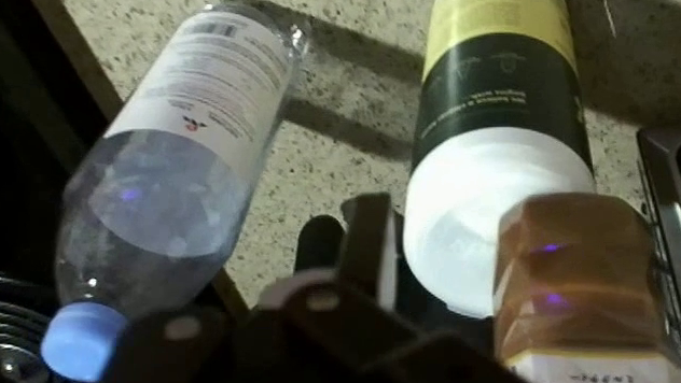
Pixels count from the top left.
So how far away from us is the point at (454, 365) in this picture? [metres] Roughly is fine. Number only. 0.09
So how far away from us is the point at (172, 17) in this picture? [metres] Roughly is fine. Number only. 0.53
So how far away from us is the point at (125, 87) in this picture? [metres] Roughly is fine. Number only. 0.57
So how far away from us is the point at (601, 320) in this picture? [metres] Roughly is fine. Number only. 0.24
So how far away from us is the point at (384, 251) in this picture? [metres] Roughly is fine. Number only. 0.14
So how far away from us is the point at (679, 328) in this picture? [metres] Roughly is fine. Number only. 0.38
